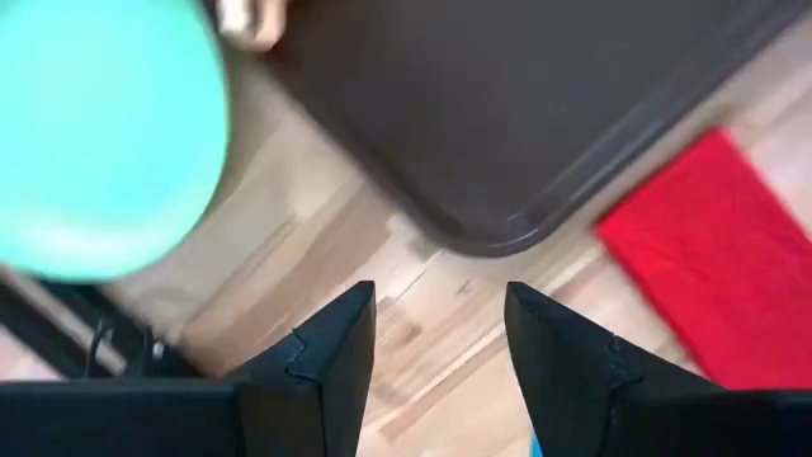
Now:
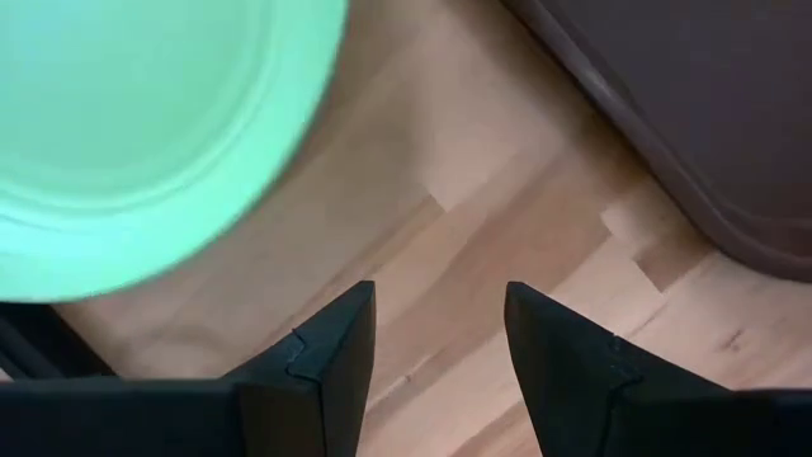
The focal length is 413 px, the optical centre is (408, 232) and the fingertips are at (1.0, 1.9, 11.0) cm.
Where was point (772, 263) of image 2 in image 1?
[475, 249]
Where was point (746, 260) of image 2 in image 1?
[461, 249]
